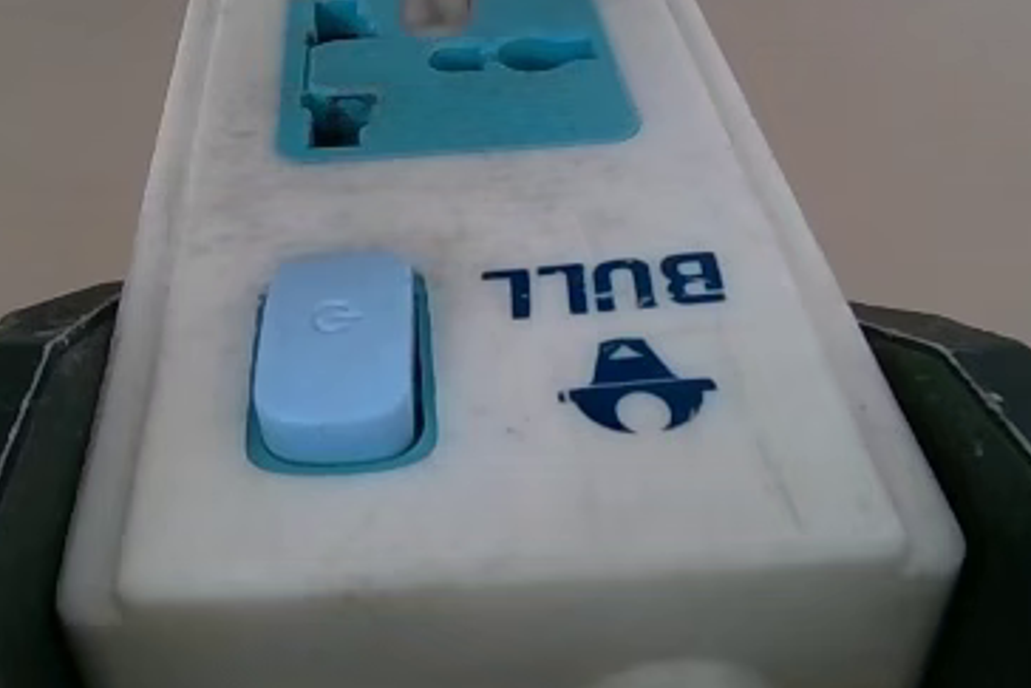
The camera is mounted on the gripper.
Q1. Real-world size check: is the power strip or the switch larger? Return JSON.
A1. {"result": "power strip"}

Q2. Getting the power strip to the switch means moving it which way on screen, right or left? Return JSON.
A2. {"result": "left"}

